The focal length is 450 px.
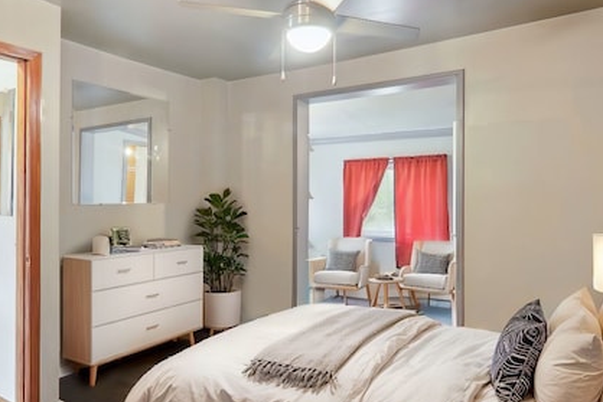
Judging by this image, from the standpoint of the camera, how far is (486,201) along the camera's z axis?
3.36 meters

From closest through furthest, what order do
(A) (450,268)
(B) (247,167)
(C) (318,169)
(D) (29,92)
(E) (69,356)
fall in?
(D) (29,92) → (E) (69,356) → (B) (247,167) → (A) (450,268) → (C) (318,169)

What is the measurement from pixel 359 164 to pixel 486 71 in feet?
12.7

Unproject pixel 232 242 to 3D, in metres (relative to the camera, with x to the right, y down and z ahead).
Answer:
(-0.69, 0.41, 4.43)

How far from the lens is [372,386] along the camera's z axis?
1725 mm

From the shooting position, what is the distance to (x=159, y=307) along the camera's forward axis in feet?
11.7

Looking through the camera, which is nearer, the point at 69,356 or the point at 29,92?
the point at 29,92

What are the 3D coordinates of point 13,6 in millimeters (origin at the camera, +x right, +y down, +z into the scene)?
(-1658, -1121, 2497)

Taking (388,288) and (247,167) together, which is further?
(388,288)

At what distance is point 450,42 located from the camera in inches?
136

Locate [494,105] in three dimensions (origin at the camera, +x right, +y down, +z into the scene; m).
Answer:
(1.39, -0.69, 3.33)

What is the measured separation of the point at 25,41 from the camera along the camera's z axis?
2.56 metres

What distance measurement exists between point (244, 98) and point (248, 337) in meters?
2.84

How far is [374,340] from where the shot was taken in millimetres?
2167

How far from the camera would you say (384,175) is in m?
7.02

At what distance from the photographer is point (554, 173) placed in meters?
3.14

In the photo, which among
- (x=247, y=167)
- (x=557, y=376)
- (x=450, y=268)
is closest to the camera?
(x=557, y=376)

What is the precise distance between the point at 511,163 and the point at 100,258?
9.86 feet

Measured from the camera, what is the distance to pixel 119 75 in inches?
147

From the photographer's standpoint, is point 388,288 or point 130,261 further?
point 388,288

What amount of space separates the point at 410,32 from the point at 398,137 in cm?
452

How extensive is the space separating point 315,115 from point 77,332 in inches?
144

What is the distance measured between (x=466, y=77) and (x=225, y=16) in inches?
72.0
